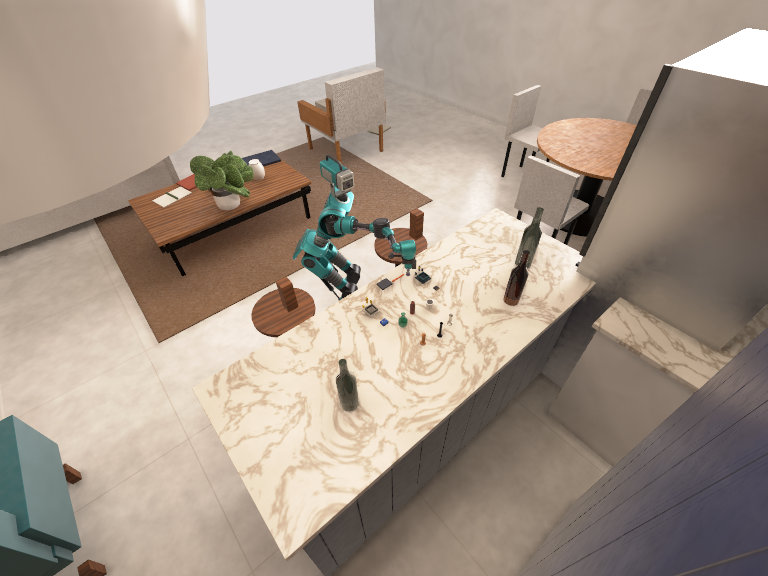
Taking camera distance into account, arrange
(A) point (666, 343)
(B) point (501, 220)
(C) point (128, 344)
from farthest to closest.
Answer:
(C) point (128, 344), (B) point (501, 220), (A) point (666, 343)

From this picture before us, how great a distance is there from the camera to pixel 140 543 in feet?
6.736

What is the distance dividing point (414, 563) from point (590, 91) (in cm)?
508.9

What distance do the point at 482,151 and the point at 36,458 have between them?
5.140 meters

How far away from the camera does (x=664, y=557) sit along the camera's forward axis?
52.6 centimetres

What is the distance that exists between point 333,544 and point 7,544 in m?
1.206

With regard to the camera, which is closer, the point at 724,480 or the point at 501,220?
the point at 724,480

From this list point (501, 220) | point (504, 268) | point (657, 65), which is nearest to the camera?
point (504, 268)

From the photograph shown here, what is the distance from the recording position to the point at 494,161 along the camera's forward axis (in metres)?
4.904

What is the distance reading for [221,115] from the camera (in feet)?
20.176

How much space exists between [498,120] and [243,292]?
14.827 feet

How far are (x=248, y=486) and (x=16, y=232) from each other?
4.001m

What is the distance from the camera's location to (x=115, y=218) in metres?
4.165

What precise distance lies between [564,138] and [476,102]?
2603 mm

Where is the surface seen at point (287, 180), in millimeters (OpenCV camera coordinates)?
(-954, -1063, 3791)

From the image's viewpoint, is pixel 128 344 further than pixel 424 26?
No

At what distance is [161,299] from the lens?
129.81 inches

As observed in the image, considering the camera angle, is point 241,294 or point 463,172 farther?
point 463,172

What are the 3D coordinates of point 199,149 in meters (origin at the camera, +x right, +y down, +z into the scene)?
(-2.559, -1.921, 5.318)

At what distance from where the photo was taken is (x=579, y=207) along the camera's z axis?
3.267 meters

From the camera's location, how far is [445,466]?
2.297m

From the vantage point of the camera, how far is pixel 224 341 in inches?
117.53

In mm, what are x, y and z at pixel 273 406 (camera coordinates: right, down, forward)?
(-456, 489, 1581)
